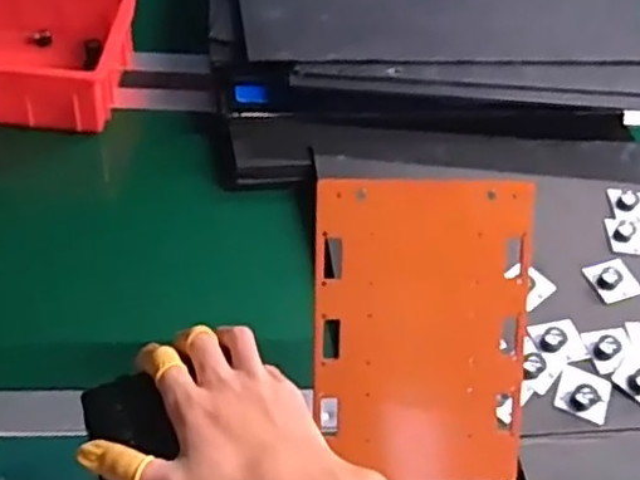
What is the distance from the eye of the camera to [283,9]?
3.025 ft

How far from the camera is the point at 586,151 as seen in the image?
36.42 inches

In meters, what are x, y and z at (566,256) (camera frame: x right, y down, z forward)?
(0.257, 0.019, 0.830)

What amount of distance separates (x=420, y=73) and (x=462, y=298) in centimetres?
36.6

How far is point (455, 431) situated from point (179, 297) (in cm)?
53.6

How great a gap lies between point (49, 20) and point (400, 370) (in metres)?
0.66

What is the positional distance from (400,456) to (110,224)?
22.19 inches

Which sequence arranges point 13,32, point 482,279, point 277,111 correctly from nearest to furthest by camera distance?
point 482,279, point 277,111, point 13,32

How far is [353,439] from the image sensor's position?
579 mm

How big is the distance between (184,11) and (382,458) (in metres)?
0.95

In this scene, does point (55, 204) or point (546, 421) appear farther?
point (55, 204)

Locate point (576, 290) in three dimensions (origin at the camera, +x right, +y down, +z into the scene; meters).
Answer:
(0.258, 0.052, 0.801)

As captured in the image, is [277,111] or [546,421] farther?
[277,111]

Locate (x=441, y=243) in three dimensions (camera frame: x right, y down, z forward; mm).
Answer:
(88, 3, 571)

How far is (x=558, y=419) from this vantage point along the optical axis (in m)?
0.70

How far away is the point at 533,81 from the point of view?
2.898 ft

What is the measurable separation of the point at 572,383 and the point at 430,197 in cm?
26.3

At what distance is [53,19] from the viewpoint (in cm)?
96.8

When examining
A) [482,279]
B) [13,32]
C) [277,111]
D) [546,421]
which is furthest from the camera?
[13,32]

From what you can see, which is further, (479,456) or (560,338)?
(560,338)

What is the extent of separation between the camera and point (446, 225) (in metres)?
0.57

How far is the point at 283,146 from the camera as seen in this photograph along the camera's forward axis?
884mm

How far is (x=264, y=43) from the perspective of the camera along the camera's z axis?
0.88 metres
